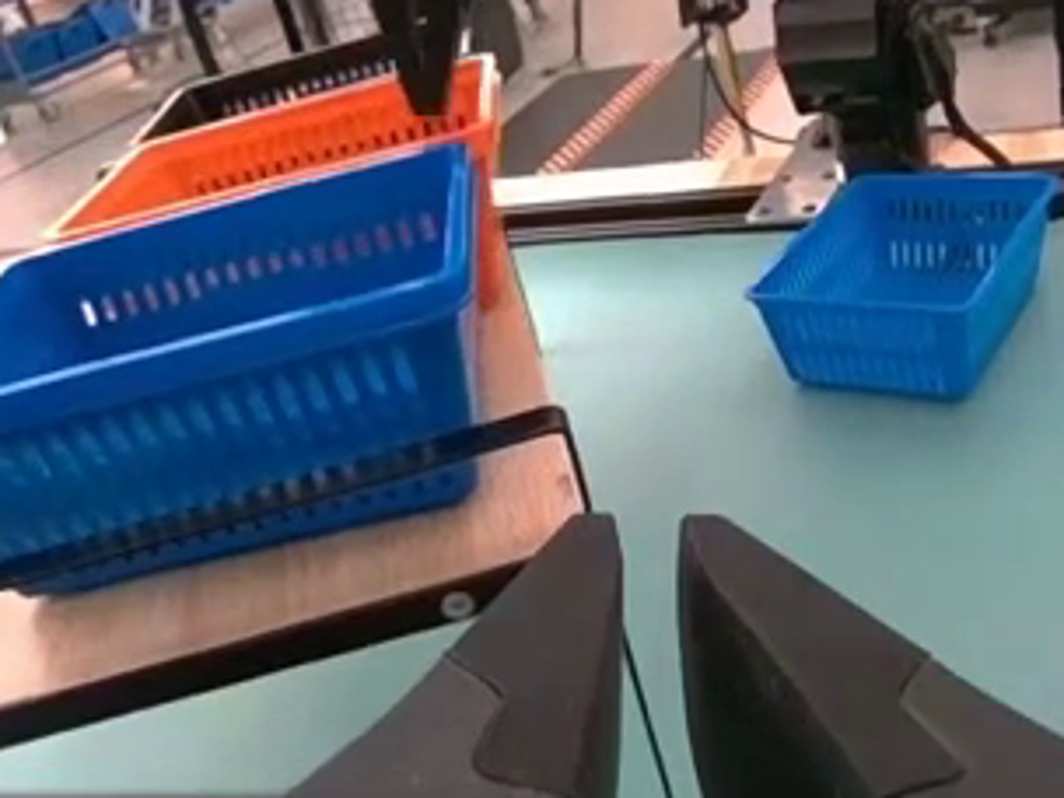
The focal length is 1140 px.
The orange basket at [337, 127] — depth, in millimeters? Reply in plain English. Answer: 479 mm from the camera.
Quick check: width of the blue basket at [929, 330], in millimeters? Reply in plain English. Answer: Looks like 135 mm.
